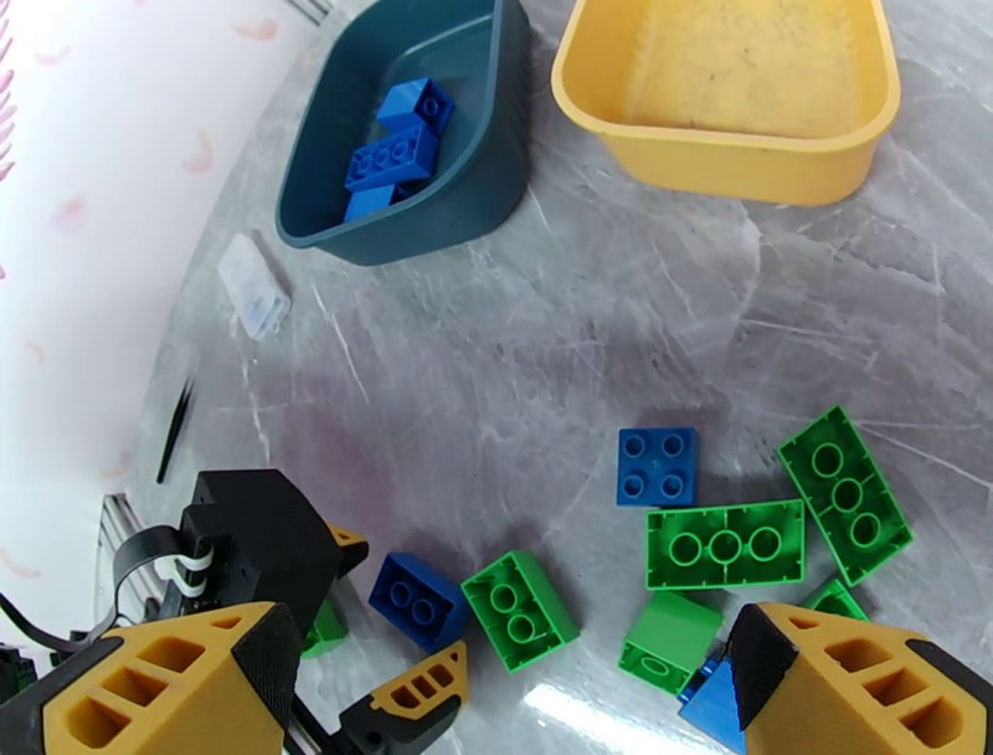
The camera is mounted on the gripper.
Is the small green brick @ (521,615) supposed to come closer to the camera or go farther from the camera to get to the shallow dark teal plastic tub @ (471,45)?
=> farther
If the robot picked up the small green brick @ (521,615), which way would it have to carry it in the image to reach the square blue brick @ (411,103), down or up?
=> up
Taking the shallow dark teal plastic tub @ (471,45) as the starting point, is the small green brick @ (521,615) up or down in the frame?
=> down
Would moving the gripper to the right take it away from the square blue brick @ (411,103)? Return a boolean.
=> True
